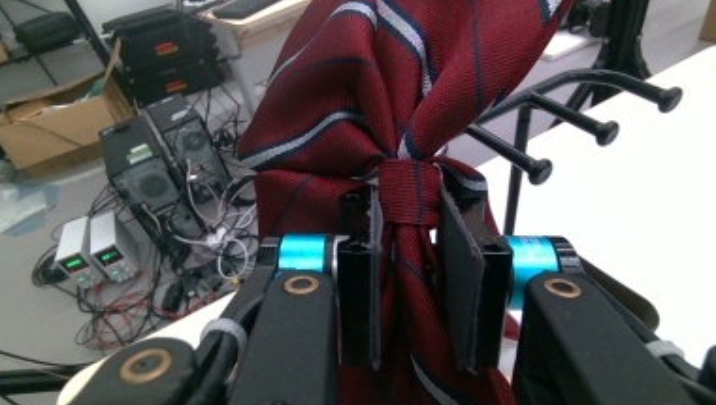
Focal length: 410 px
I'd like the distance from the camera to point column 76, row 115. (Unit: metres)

That's 2.0 m.

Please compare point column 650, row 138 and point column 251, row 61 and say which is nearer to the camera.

Point column 650, row 138, it seems.

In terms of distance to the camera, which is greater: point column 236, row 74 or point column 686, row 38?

That would be point column 686, row 38.

